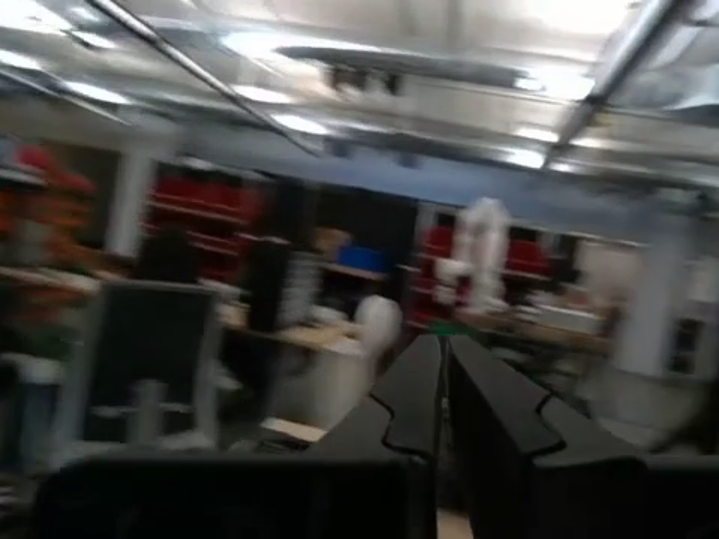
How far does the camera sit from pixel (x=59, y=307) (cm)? 319.5cm
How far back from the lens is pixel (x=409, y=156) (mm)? 4863mm
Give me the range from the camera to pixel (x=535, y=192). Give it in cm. 468.1cm
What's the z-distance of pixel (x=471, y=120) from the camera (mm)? 4307mm
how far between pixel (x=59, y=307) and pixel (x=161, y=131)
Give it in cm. 230.6cm
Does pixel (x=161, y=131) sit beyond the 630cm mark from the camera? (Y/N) N
